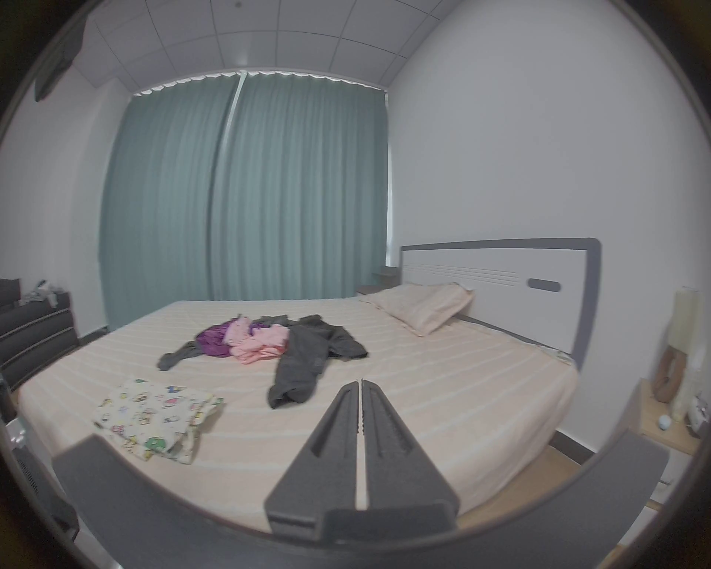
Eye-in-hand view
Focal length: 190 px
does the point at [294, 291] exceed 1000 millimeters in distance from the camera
yes
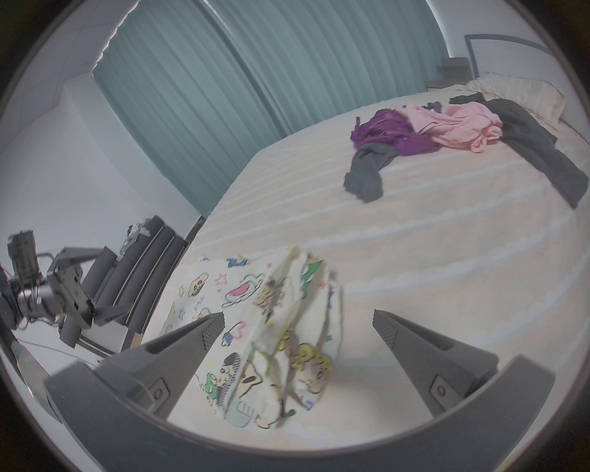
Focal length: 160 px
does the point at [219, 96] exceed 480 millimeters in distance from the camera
yes
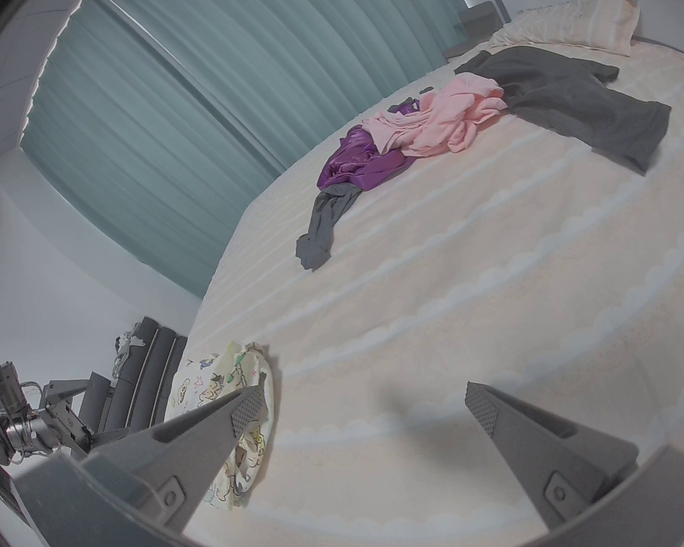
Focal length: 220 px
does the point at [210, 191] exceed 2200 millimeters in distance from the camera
no
